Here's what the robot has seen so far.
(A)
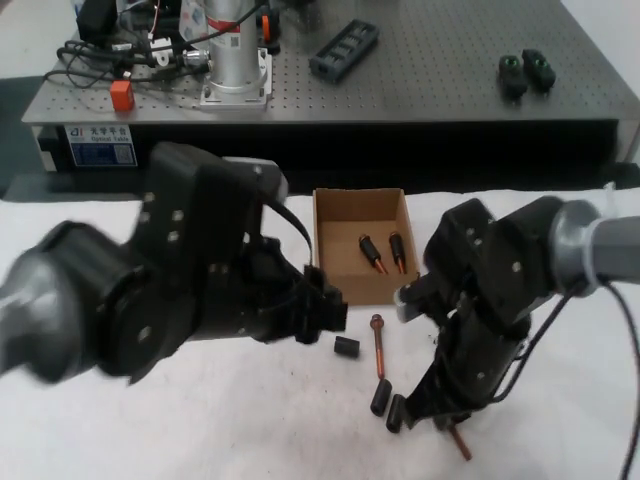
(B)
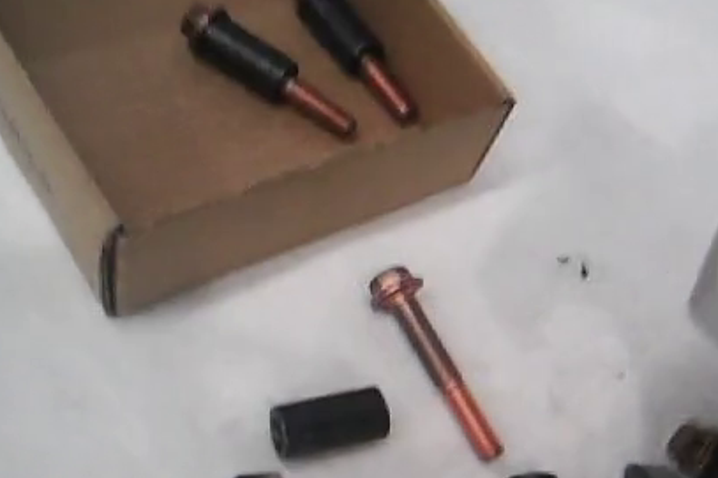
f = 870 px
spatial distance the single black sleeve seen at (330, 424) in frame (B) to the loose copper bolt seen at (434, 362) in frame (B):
4.5 cm.
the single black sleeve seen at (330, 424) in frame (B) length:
3.6 cm.
